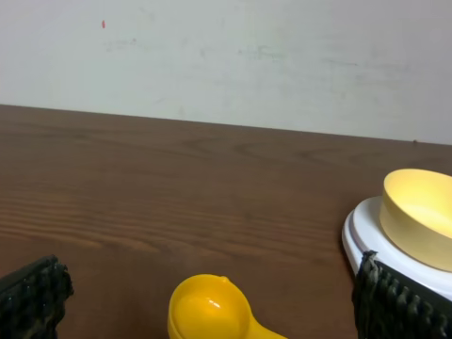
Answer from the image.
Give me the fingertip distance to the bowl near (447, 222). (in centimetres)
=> approximately 33.9 centimetres
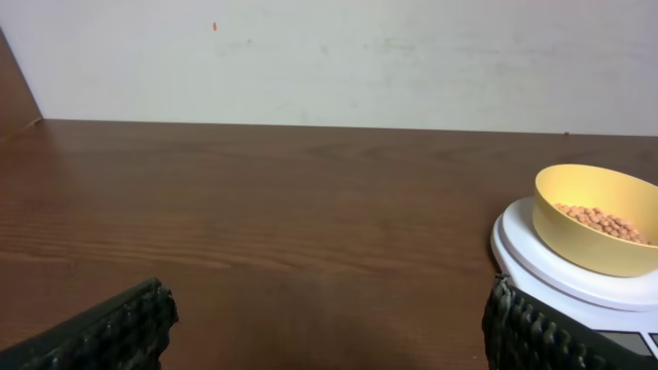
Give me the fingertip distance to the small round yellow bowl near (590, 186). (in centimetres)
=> approximately 34.7 centimetres
